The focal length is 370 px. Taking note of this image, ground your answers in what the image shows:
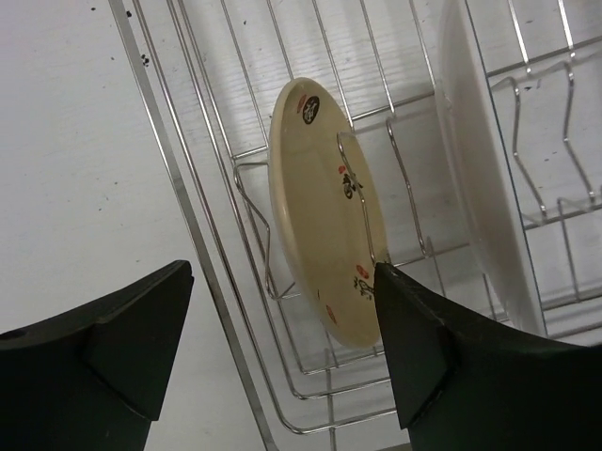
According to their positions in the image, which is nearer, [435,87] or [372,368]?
[435,87]

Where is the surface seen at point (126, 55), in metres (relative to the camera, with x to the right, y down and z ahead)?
(-0.131, -0.136, 0.286)

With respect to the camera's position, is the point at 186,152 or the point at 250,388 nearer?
the point at 186,152

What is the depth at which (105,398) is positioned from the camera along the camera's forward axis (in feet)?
0.277

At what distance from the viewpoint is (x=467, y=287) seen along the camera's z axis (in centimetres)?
28.8

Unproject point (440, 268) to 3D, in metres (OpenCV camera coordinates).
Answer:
(0.115, 0.031, 0.288)

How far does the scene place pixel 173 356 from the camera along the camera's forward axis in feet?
0.419

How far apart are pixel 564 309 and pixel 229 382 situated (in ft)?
0.907

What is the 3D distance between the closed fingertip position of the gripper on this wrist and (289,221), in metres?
0.020

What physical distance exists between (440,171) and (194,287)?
21.6 centimetres

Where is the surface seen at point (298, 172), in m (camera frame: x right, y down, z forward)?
(0.002, -0.027, 0.178)

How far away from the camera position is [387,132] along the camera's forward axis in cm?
27.8

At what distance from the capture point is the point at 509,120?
271 millimetres

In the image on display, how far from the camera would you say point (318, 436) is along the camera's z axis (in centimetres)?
31.3

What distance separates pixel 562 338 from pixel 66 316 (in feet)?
1.114

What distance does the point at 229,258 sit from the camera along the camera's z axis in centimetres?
29.9

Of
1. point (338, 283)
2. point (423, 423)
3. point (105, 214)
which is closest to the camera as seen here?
point (423, 423)

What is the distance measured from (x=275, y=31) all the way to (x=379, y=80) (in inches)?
3.40

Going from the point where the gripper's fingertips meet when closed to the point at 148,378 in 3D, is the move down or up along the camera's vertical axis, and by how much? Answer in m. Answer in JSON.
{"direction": "down", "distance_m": 0.027}

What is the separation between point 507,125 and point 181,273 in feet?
0.851

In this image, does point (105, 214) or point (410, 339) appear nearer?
point (410, 339)

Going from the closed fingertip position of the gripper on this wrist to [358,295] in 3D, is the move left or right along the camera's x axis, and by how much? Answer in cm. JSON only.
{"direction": "right", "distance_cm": 4.2}

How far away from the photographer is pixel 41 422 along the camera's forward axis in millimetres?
66

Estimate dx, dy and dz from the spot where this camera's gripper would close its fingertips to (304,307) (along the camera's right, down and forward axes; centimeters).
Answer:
(1.4, 4.7, 15.0)

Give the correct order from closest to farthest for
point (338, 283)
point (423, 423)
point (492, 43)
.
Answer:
point (423, 423), point (338, 283), point (492, 43)

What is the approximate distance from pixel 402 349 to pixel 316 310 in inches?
2.05

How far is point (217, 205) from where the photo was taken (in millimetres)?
295
